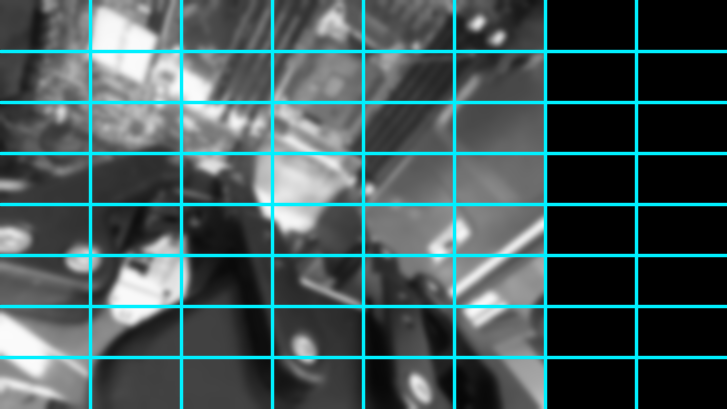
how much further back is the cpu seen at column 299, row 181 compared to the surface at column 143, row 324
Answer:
Roughly 0.086 m farther from the camera.
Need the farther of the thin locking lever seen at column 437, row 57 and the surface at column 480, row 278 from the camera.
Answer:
The thin locking lever seen at column 437, row 57 is the farther one.
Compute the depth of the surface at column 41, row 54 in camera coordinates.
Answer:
Approximately 0.260 m.
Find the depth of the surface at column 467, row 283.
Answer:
It's 0.190 m away.
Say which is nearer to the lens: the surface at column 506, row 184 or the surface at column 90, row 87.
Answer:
The surface at column 506, row 184 sits closer.
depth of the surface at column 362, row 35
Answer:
Around 0.250 m.
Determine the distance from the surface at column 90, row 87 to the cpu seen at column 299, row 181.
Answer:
Around 0.223 m.
